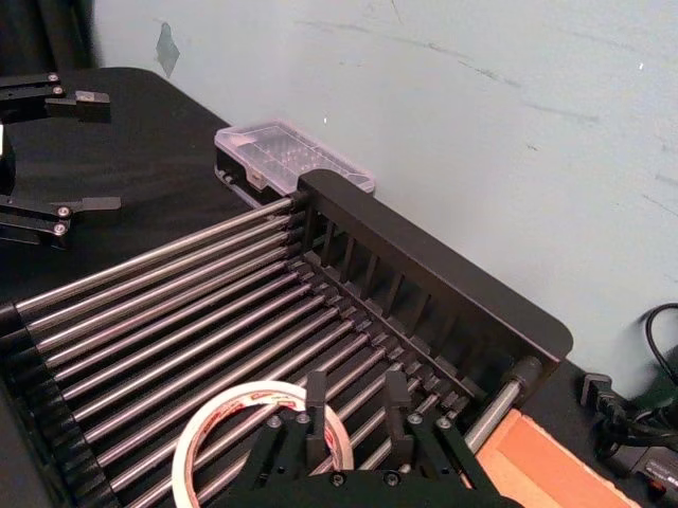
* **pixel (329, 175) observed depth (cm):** 32
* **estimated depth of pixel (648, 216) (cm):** 26
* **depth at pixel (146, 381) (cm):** 25
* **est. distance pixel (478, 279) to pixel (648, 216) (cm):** 11
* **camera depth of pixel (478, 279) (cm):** 26
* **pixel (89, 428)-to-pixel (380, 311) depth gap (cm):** 8
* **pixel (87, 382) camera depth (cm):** 25
